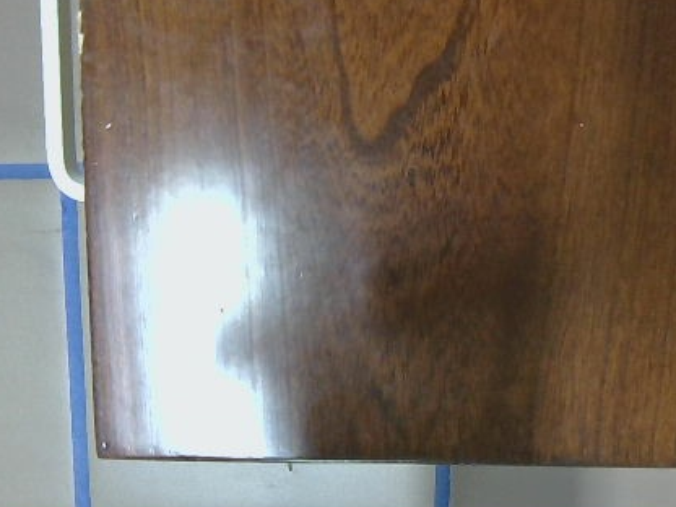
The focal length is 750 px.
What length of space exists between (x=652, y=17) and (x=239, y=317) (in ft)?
0.591

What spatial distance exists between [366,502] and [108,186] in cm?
32.0

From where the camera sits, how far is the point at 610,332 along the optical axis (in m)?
0.270

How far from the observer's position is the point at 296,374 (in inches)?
10.91

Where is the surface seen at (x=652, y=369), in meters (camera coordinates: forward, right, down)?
(0.271, 0.117, 0.043)

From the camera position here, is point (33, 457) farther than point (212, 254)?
Yes

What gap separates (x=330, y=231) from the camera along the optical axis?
0.886ft

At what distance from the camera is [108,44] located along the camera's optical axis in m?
0.265

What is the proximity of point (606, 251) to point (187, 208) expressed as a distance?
0.151 meters

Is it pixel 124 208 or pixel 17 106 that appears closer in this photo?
pixel 124 208

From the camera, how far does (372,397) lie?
277 millimetres

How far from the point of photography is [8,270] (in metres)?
0.505

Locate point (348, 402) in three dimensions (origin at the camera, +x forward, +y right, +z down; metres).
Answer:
(0.277, 0.004, 0.055)

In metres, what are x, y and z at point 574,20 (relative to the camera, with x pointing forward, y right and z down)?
(0.255, 0.082, -0.081)

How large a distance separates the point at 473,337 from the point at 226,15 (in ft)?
0.468

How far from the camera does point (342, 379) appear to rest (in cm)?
27.7

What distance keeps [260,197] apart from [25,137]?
0.285 m

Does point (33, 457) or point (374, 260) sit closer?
point (374, 260)

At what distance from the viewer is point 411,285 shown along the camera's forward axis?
0.271 metres

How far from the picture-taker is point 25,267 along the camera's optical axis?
504mm
